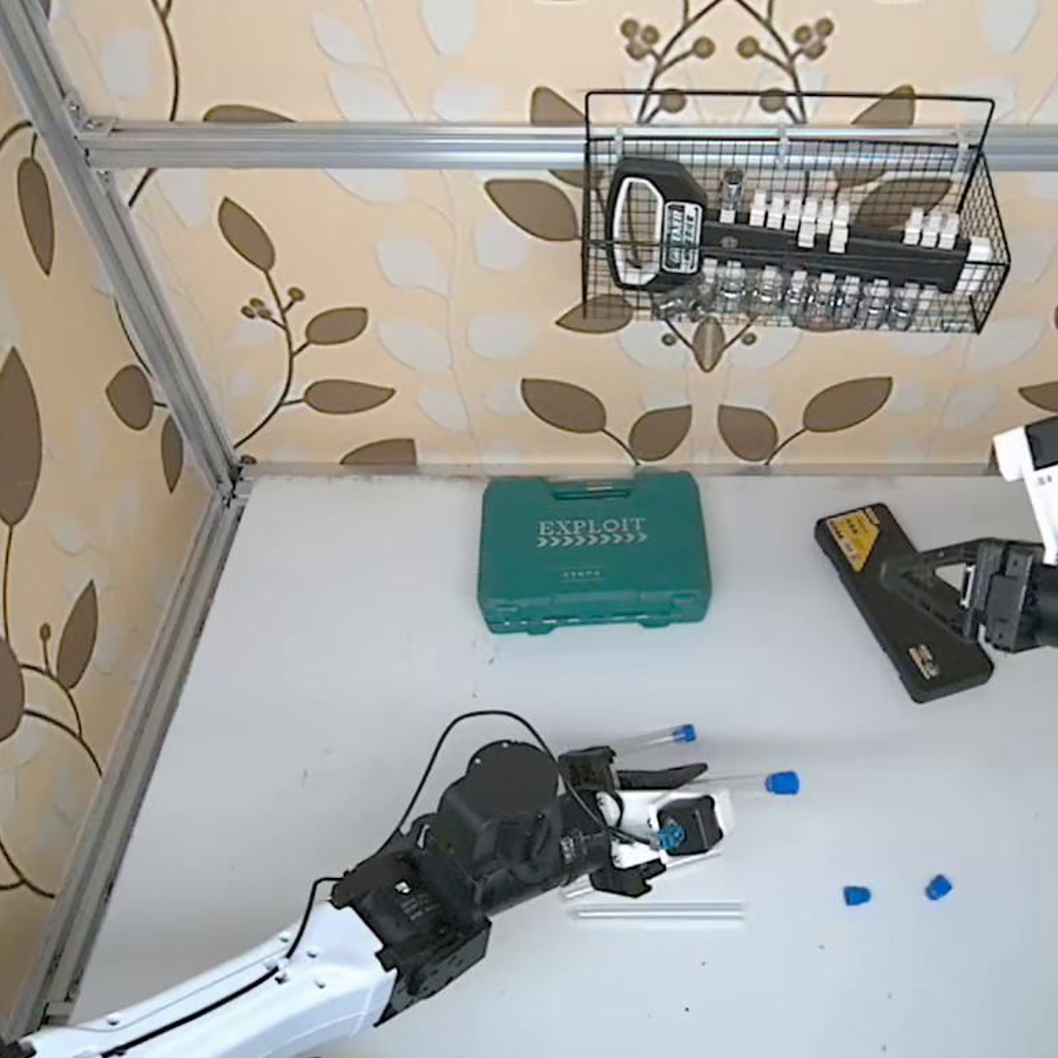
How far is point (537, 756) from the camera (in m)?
0.624
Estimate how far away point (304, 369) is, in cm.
115.1
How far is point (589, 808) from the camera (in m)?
0.684
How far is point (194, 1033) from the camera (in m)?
0.487
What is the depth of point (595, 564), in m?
1.077
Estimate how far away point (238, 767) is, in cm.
98.4
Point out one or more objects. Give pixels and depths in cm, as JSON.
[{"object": "green plastic tool case", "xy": [560, 549], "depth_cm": 108.9}, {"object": "black socket holder rail", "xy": [659, 234], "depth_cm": 86.3}, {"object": "aluminium frame post", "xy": [132, 240], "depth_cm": 102.0}]
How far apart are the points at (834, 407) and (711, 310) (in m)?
0.342
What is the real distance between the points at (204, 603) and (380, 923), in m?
0.663
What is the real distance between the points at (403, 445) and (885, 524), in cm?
58.8
